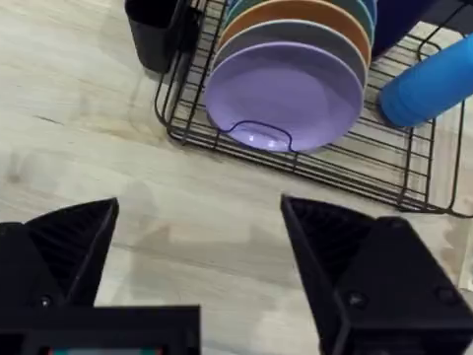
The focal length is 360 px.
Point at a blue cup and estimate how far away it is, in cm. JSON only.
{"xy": [440, 80], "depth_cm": 42.1}
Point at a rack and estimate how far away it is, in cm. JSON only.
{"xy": [319, 157], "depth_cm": 50.4}
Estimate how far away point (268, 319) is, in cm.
44.3
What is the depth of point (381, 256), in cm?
14.0
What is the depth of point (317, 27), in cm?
34.4
